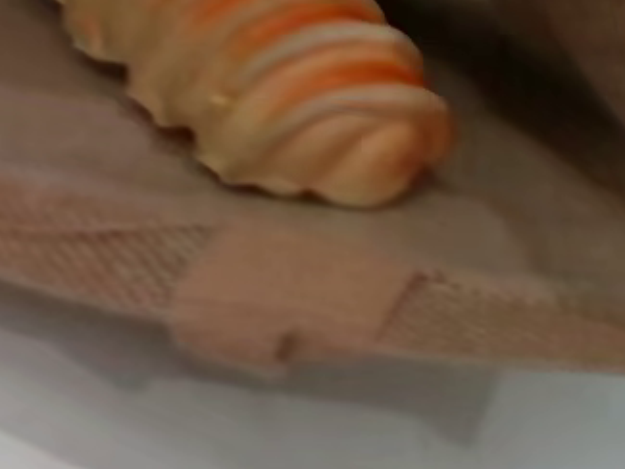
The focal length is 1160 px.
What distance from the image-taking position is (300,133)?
9.16 inches

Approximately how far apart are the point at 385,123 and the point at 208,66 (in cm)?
3.8

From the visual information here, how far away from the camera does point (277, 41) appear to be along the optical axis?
238 mm

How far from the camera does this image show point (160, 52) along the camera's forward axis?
24.7 cm

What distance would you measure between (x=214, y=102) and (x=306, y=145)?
22 millimetres

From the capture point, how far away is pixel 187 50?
24.3 cm

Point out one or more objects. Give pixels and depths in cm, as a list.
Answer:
- bread (235, 16): 24.1 cm

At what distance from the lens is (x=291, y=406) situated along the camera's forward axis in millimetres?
235

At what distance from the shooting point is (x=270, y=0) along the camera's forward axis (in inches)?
9.52

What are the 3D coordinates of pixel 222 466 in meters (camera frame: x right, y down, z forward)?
(-0.017, 0.043, 0.219)

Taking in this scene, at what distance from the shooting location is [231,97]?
23.7 cm

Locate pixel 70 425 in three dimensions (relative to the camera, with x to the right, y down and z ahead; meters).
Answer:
(-0.043, 0.034, 0.211)

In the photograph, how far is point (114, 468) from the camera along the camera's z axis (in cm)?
20.9
